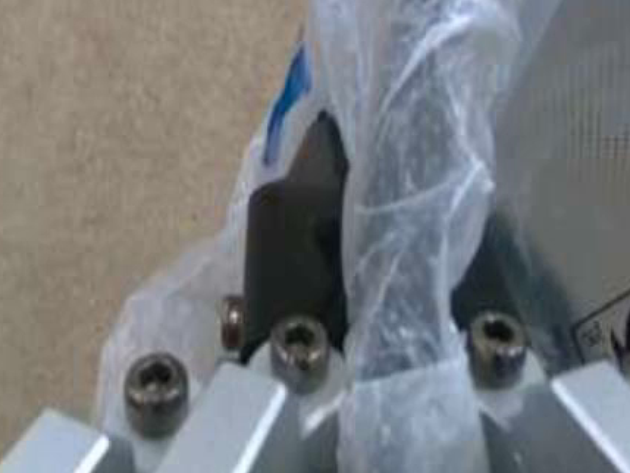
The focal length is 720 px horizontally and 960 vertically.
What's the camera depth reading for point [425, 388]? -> 93 mm.
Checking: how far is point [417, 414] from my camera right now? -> 92 mm.
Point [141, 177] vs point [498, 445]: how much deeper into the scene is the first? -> 370 mm.
